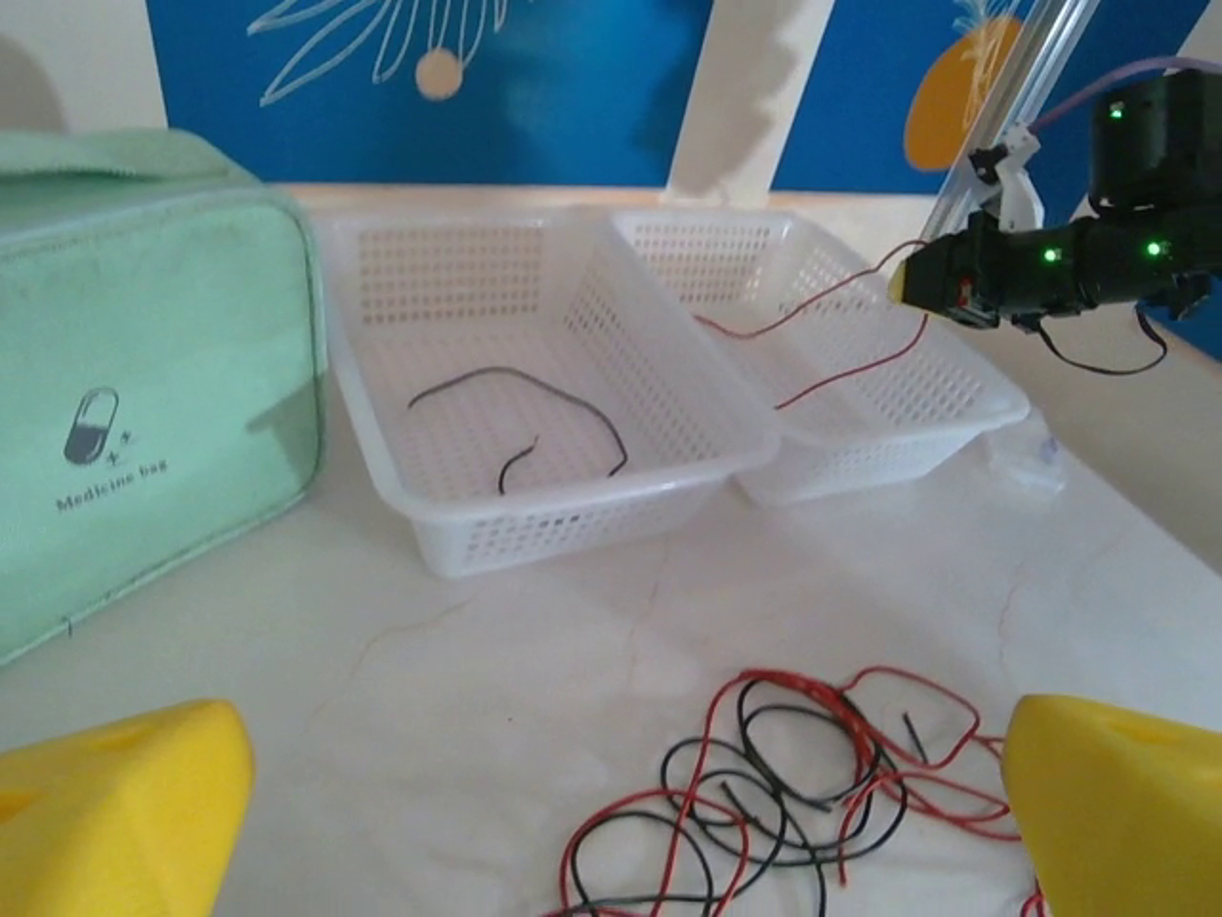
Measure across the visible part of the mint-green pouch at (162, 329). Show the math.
Actual span ≈ 23.8 cm
Edges: (162, 130), (162, 572)
Apparent span = 572 - 130 = 442 px
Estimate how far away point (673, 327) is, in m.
0.583
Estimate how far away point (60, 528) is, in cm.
36.2
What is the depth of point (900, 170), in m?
0.837
